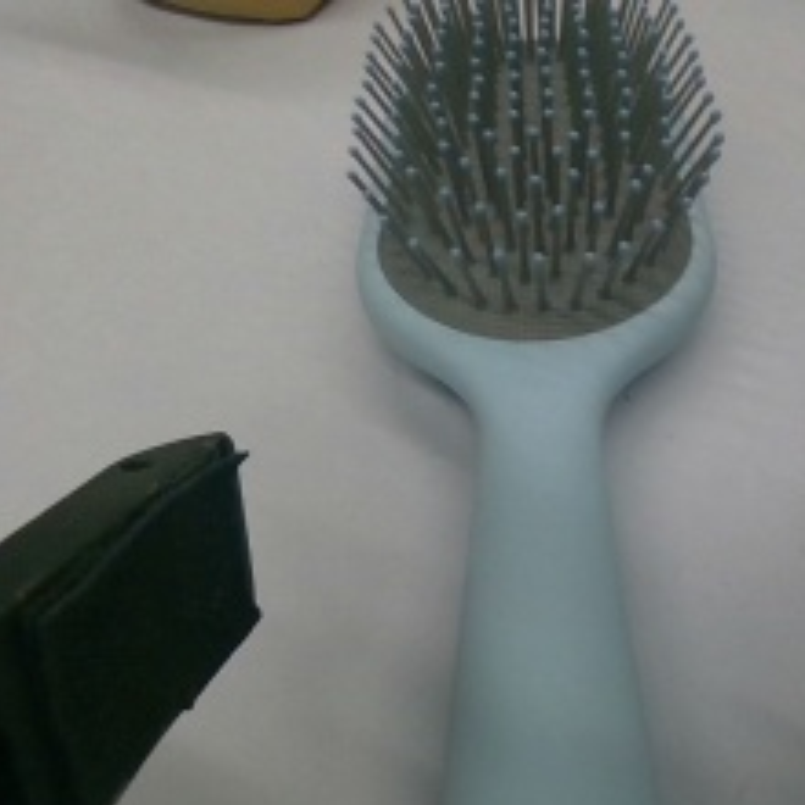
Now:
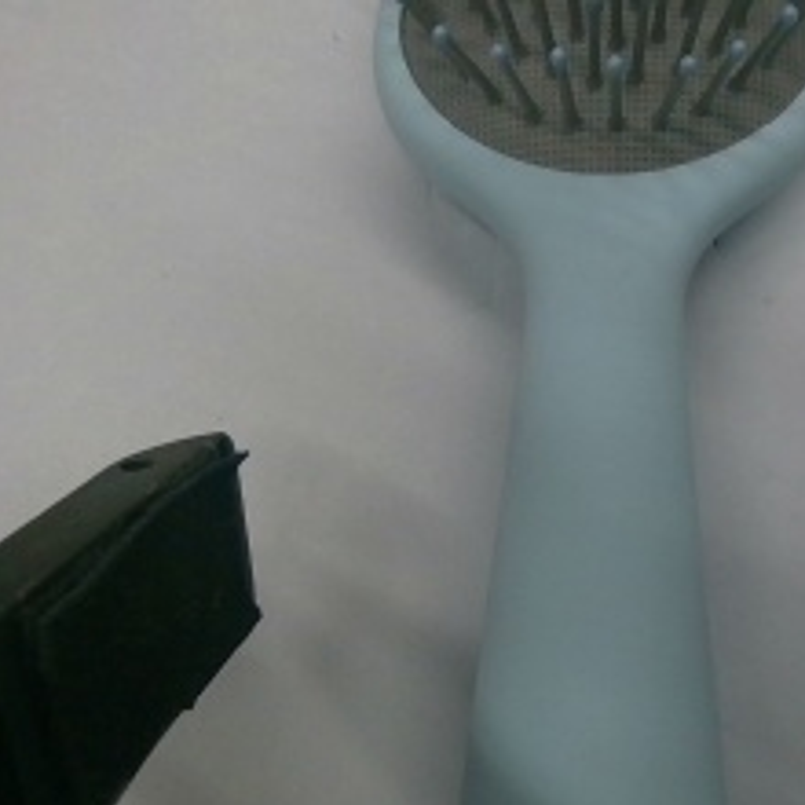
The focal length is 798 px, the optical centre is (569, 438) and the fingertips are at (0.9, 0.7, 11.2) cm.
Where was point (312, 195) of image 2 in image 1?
[302, 375]
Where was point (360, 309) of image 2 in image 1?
[341, 458]
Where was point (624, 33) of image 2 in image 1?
[544, 245]
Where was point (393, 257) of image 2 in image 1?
[368, 419]
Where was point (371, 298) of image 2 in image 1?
[350, 450]
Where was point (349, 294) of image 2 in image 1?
[331, 447]
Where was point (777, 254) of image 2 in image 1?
[673, 404]
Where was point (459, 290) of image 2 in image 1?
[424, 442]
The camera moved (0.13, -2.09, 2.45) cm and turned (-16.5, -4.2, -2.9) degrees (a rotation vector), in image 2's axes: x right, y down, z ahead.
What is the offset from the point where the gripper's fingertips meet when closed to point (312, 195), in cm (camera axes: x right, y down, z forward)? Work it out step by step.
Same point in image 1: (302, 375)
Lens distortion: small
Without the rotation = (302, 375) rotated by (16.5, 4.2, 2.9) degrees = (360, 123)
Disparity in y = 123 - 195 = -72 px
Pixels from centre = 123 - 438 = -315 px
Depth = (focal length × move down - pixels from centre × move ahead) / disparity = (798 × (-2.09) - (-315) × 2.45) / (-72) = (-1667.82 - (-771.75)) / (-72) = -896.07 / (-72) = 12.4 cm
Right of the camera = (x - centre x) × depth / focal length = (312 - 569) × 12.4 / 798 = -4.0 cm
Down from the camera = (y - centre y) × depth / focal length = (195 - 438) × 12.4 / 798 = -3.8 cm
From the fingertips = (right, down, depth) - fingertips = (-4.0, -3.8, 12.4) - (0.9, 0.7, 11.2) = (-4.9, -4.5, 1.2) cm
Between the fingers? no
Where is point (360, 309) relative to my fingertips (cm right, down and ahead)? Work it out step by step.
Same point in image 1: (341, 458)
Lens distortion: small
Without the rotation = (341, 458) rotated by (16.5, 4.2, 2.9) degrees = (401, 214)
Disparity in y = 214 - 309 = -95 px
Pixels from centre = 214 - 438 = -224 px
Depth = (focal length × move down - pixels from centre × move ahead) / disparity = (798 × (-2.09) - (-224) × 2.45) / (-95) = (-1667.82 - (-548.8)) / (-95) = -1119.02 / (-95) = 11.8 cm
Right of the camera = (x - centre x) × depth / focal length = (360 - 569) × 11.8 / 798 = -3.1 cm
Down from the camera = (y - centre y) × depth / focal length = (309 - 438) × 11.8 / 798 = -1.9 cm
From the fingertips = (right, down, depth) - fingertips = (-3.1, -1.9, 11.8) - (0.9, 0.7, 11.2) = (-4.0, -2.6, 0.6) cm
Between the fingers? no
